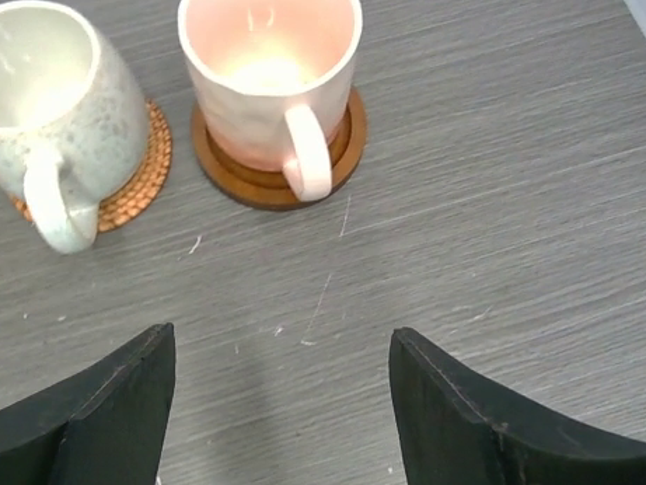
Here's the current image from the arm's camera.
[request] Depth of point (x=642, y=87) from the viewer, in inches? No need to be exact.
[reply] 15 inches.
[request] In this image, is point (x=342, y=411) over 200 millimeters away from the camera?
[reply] Yep.
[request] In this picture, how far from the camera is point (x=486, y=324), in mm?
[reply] 319 millimeters.
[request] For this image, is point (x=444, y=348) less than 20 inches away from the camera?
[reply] Yep.
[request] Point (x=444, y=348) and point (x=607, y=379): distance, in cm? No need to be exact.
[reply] 9 centimeters.
